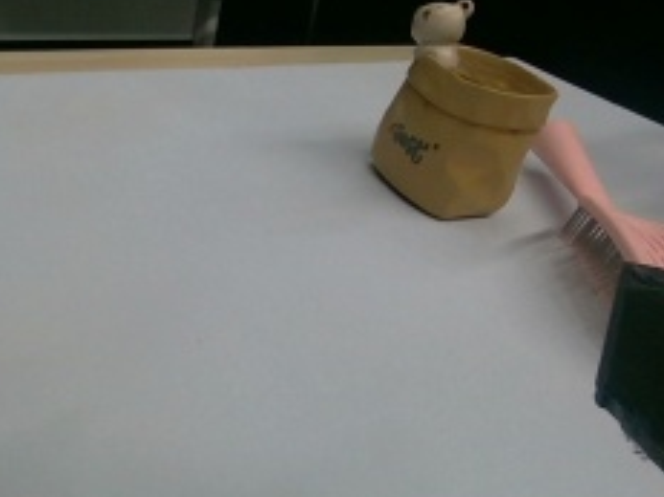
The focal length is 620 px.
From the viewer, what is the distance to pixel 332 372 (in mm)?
233

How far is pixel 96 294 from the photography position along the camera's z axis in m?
0.23

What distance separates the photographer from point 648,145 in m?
0.59

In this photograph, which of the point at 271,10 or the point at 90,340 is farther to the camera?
the point at 271,10

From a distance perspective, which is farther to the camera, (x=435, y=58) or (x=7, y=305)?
(x=435, y=58)

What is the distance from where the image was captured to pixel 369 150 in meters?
0.42

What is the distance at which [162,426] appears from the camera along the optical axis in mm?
189

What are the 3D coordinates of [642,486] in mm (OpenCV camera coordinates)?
(105, 82, 234)

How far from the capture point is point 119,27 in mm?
1754

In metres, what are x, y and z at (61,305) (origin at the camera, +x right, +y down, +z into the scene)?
(-0.099, 0.021, 0.217)

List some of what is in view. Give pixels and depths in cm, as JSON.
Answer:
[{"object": "pouch", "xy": [467, 133], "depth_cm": 33.1}]

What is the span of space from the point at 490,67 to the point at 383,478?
260mm

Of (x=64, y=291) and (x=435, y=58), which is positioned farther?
(x=435, y=58)

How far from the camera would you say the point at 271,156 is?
369 mm

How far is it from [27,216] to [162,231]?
0.06 meters

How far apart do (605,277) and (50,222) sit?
27.7 centimetres

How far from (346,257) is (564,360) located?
0.338ft

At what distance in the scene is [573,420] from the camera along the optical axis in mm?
251
